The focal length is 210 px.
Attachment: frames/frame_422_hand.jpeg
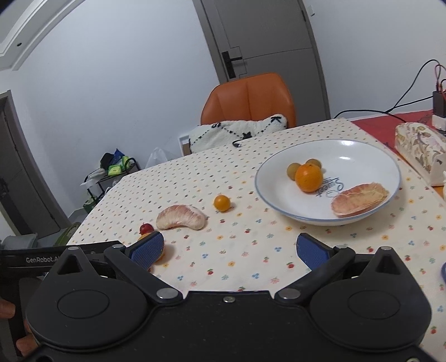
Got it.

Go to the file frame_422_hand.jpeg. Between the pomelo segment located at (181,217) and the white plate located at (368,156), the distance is 31.0 cm.
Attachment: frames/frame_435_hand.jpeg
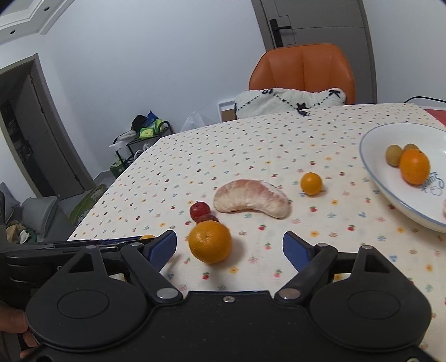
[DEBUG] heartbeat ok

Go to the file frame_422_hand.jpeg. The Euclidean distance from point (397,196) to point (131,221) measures 45.6 cm.
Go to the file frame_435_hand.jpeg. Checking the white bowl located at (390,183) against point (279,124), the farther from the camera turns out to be point (279,124).
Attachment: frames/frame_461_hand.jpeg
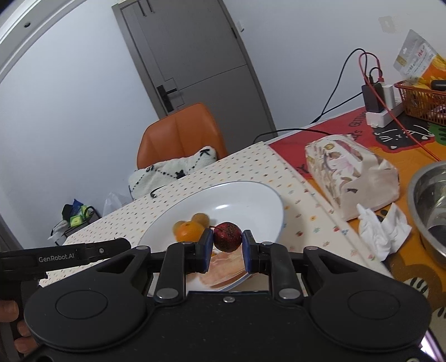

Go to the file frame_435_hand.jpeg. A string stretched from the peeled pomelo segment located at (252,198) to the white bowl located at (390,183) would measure 16.6 cm.
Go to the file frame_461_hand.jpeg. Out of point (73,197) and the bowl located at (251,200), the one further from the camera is point (73,197).
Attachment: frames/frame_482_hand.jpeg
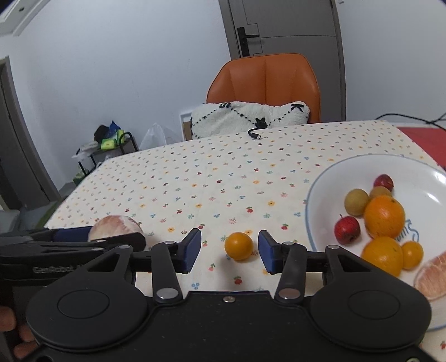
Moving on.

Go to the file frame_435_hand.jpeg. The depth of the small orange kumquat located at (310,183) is 21.4 cm.
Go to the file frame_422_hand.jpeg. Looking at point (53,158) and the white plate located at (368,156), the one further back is point (53,158).
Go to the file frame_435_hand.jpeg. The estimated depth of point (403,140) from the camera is 21.4 cm.
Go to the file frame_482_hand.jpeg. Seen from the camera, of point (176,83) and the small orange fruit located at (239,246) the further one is point (176,83).
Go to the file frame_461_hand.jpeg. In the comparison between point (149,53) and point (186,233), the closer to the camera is point (186,233).
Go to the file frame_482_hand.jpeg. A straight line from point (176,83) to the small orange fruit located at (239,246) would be 163.8 cm long.
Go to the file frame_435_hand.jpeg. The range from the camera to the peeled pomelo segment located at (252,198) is 22.6 cm.
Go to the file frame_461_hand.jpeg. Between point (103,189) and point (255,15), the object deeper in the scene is point (103,189).
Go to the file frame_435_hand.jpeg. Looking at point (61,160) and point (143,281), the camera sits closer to point (143,281).
